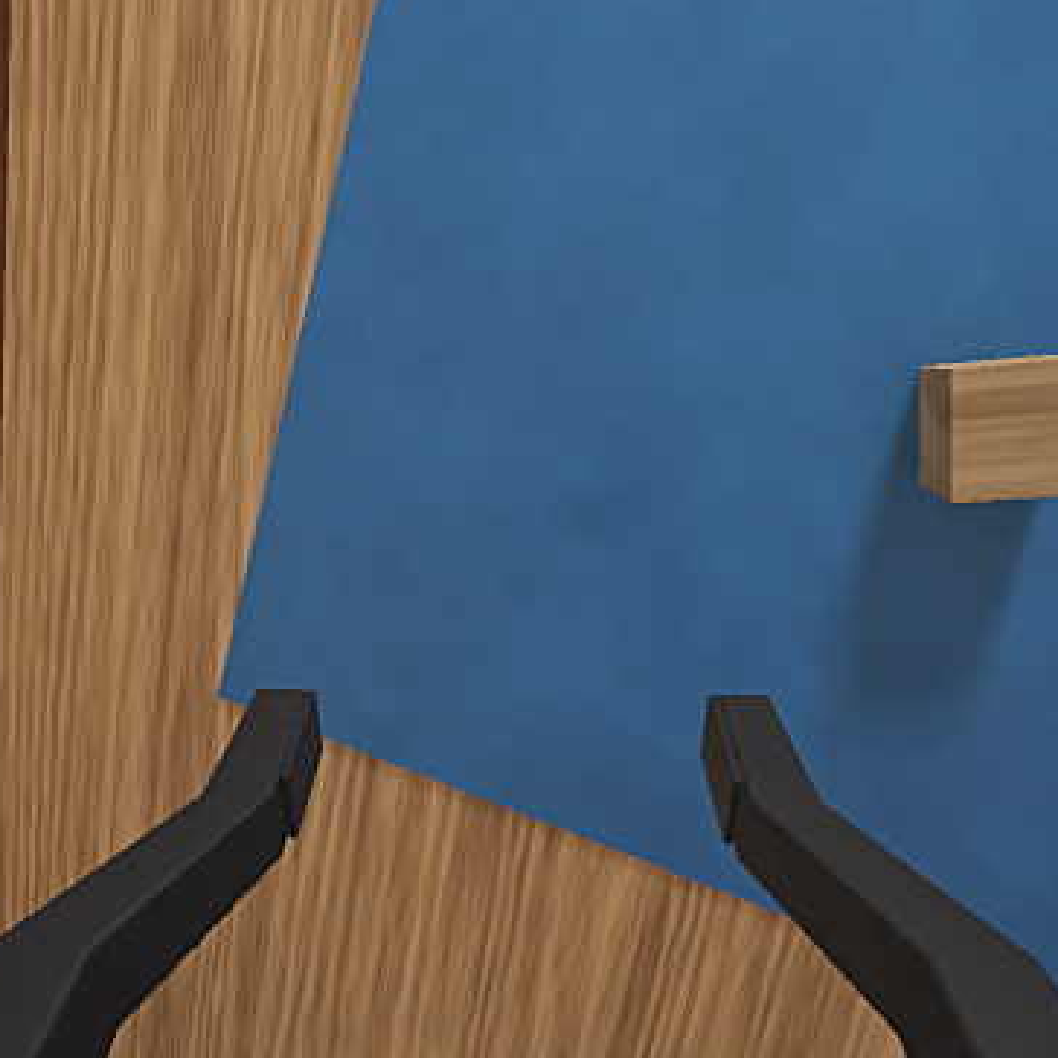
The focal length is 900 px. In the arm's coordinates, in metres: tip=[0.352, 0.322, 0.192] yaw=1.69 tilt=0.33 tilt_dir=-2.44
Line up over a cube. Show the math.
Cube: at (1012, 428)
Spot straight below the gripper: (591, 557)
Offset right in the picture ≈ 0.111 m
Offset up in the picture ≈ 0.048 m
Picture right, in the arm's axes = (cos(yaw), sin(yaw)) = (cos(1.69), sin(1.69)) = (-0.119, 0.993)
Picture up, in the arm's axes = (-sin(yaw), cos(yaw)) = (-0.993, -0.119)
Move = offset right × picture right + offset up × picture up = 0.111 × (-0.119, 0.993) + 0.048 × (-0.993, -0.119) = (-0.061, 0.105) m
Goal = tip + move = (0.352, 0.322) + (-0.061, 0.105) = (0.291, 0.427) m
Distance to move = √((-0.061)² + 0.105²) = 0.121 m
Lined up already (within 0.02 m)? 0.121 ≥ 0.02, so no
